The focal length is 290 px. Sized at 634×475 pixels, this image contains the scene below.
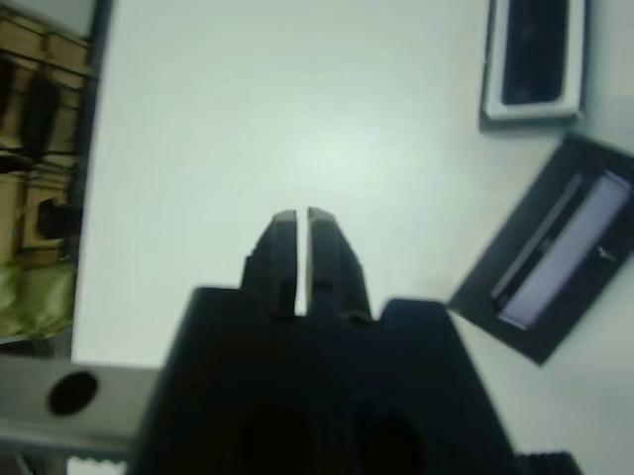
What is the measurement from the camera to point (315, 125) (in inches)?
9.85

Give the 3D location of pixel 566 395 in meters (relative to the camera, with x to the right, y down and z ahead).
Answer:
(0.151, 0.089, 0.161)

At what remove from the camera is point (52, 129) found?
5.749 feet

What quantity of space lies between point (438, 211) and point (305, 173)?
11.2cm

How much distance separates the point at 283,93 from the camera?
268mm

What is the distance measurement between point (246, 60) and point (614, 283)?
0.332 meters

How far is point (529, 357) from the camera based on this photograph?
151mm

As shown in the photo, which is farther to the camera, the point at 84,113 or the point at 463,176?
the point at 84,113

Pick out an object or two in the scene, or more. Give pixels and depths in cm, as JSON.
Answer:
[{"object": "box", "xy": [532, 108], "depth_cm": 15.4}, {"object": "lid", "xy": [555, 257], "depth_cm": 14.6}]

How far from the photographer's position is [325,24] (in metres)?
0.246

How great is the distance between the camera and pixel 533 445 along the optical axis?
0.168m

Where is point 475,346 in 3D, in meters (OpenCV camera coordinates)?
(0.112, 0.069, 0.185)

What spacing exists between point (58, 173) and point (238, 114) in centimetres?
231.8

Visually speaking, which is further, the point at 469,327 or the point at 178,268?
the point at 178,268

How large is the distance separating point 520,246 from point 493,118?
0.074m

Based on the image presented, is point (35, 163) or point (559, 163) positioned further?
point (35, 163)

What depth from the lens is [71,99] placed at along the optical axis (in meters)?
1.914

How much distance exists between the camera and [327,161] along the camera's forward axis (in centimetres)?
24.3
